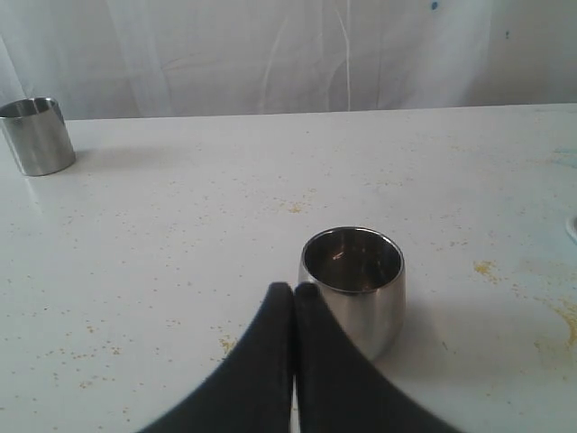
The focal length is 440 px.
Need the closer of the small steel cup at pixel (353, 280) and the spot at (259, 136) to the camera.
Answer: The small steel cup at pixel (353, 280) is nearer.
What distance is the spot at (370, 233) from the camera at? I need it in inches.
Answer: It's 12 inches away.
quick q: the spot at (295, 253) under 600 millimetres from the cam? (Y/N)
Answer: Y
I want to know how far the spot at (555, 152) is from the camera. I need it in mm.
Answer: It's roughly 565 millimetres from the lens.
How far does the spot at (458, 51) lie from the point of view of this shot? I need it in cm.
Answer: I'd say 73 centimetres.
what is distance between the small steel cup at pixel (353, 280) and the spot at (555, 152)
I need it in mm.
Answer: Around 388 millimetres, point to point.
